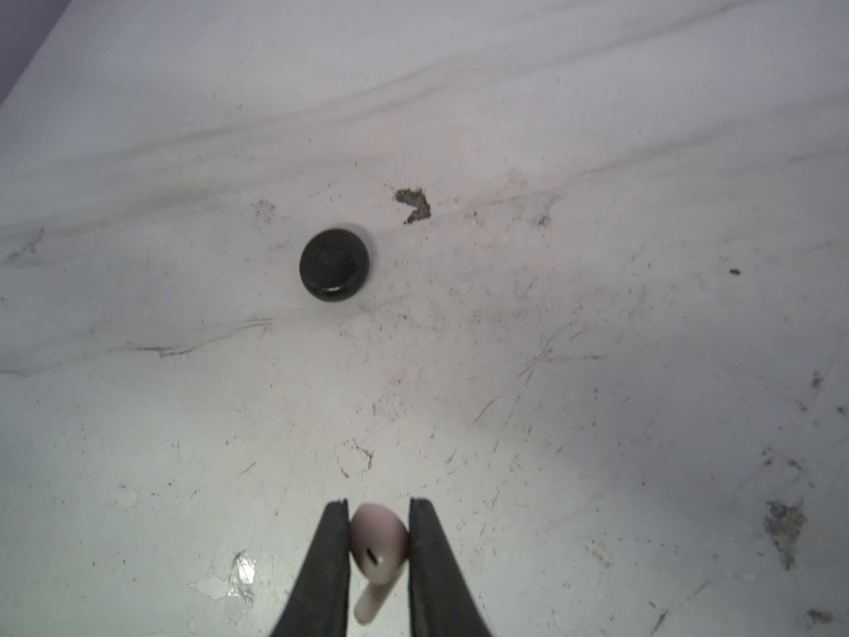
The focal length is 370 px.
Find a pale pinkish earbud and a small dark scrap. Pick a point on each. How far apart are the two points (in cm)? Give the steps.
Pale pinkish earbud: at (380, 546), depth ≈ 8.9 cm
Small dark scrap: at (412, 197), depth ≈ 27.0 cm
Gap across the image ≈ 13.5 cm
Depth gap = 27.0 − 8.9 = 18.1 cm
Total distance = √(gap across the image² + depth gap²) = √(13.5² + 18.1²) = 22.6 cm
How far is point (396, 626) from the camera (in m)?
0.197
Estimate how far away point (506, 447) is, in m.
0.210
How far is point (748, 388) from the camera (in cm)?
19.2
